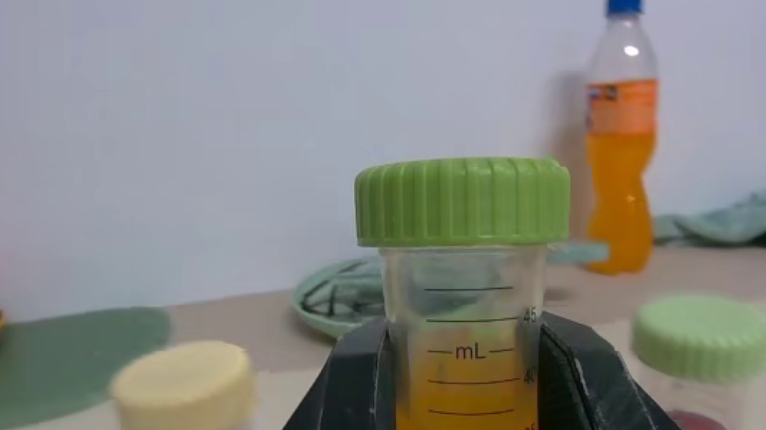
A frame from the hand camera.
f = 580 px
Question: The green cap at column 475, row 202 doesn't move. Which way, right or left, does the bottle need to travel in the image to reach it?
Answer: left

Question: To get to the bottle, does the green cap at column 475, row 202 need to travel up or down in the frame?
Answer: up

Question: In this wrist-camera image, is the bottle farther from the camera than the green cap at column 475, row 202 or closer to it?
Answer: farther

